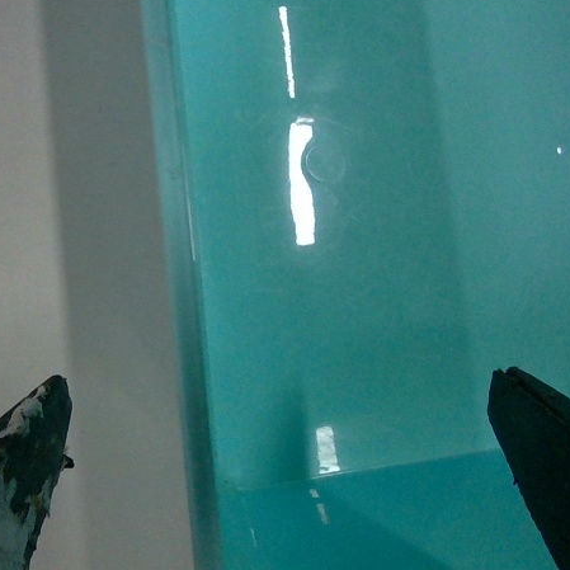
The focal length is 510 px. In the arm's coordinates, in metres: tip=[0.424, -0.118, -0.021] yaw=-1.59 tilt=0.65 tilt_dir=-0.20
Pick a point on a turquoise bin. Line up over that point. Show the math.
Turquoise bin: at (397, 139)
Spot straight below the gripper: (237, 366)
Gap right in the image ≈ 0.061 m
Gap up in the image ≈ 0.078 m
Image right, in the arm's axes = (cos(yaw), sin(yaw)) = (cos(-1.59), sin(-1.59)) = (-0.019, -1.000)
Image up, in the arm's axes = (-sin(yaw), cos(yaw)) = (1.000, -0.019)
Move = gap right * image right + gap up * image up = 0.061 * (-0.019, -1.000) + 0.078 * (1.000, -0.019) = (0.077, -0.062) m
Target = tip + move = (0.424, -0.118) + (0.077, -0.062) = (0.501, -0.180) m
Distance to move = sqrt(0.077^2 + (-0.062)^2) = 0.099 m
Already lined up (within 0.02 m)? 0.099 >= 0.02, so no
